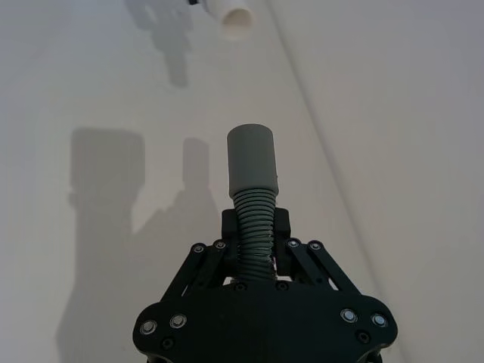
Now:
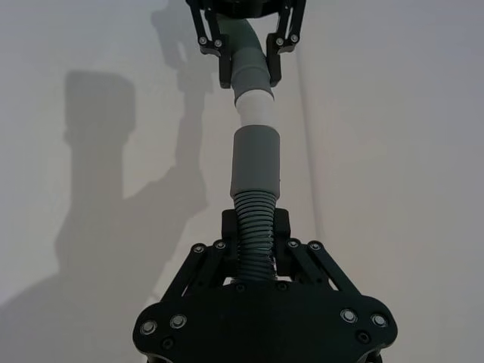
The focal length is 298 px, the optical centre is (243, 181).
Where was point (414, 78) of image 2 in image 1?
out of view
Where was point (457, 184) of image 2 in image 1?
[454, 84]
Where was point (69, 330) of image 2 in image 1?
[93, 289]
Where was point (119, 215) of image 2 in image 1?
[118, 171]
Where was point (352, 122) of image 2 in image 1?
[334, 60]
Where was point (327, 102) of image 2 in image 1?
[304, 49]
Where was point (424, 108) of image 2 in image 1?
[402, 21]
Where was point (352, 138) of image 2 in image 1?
[338, 76]
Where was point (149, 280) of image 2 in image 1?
[163, 232]
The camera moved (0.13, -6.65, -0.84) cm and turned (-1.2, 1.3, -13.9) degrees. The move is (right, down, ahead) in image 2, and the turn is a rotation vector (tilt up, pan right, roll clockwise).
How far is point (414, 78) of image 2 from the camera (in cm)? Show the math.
In image 1: out of view, so can't triangulate
Estimated depth ≈ 41.3 cm
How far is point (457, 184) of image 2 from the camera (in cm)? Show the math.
In image 1: (454, 84)
Lens distortion: small
Without the rotation = (454, 84) rotated by (1.2, -1.3, 13.9) degrees = (463, 131)
Disparity in y = 131 - 184 = -53 px
Pixels from centre = 131 - 181 = -50 px
Depth = (focal length × move down - pixels from centre × move ahead) / disparity = (298 × (-6.65) - (-50) × (-0.84)) / (-53) = (-1981.7 - 42) / (-53) = -2023.7 / (-53) = 38.2 cm
